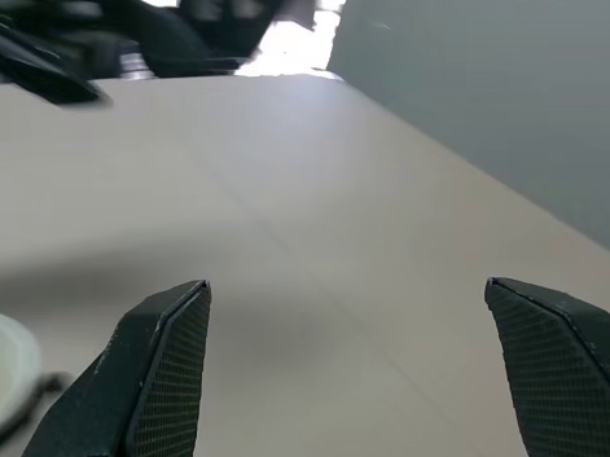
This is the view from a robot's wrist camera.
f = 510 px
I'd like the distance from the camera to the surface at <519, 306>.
9.0cm.

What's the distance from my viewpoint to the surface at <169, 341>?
7.4cm.

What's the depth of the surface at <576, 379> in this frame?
7.1cm.

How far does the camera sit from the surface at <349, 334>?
43.1cm.

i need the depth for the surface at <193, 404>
8.6cm.

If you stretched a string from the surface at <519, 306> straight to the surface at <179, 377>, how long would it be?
5.9cm.

